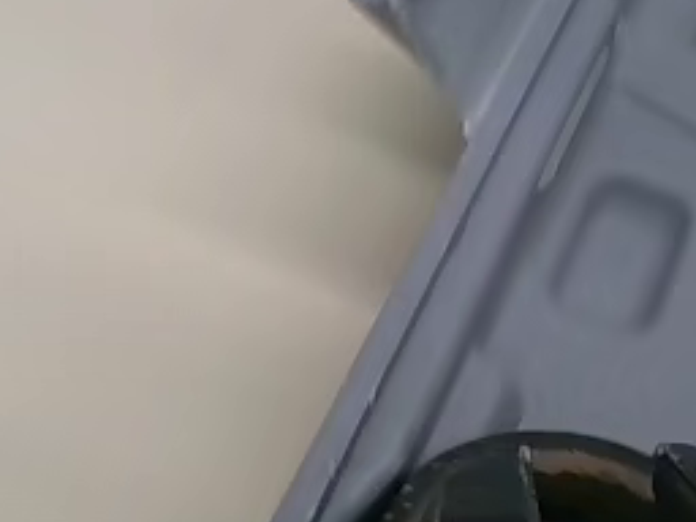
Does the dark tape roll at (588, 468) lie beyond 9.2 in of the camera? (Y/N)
N
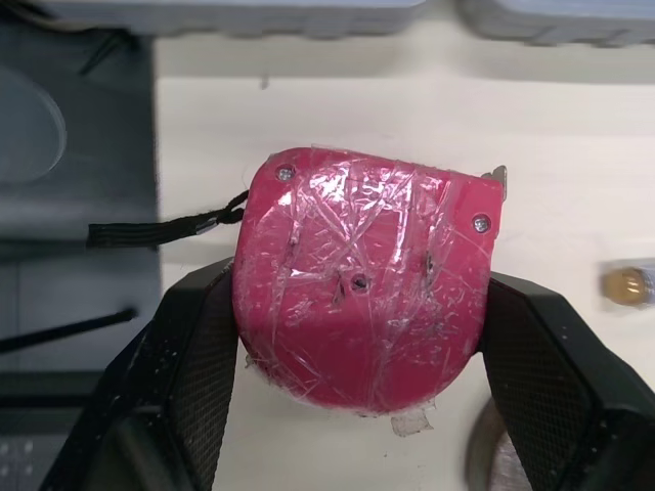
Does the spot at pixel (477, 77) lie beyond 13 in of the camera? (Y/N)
N
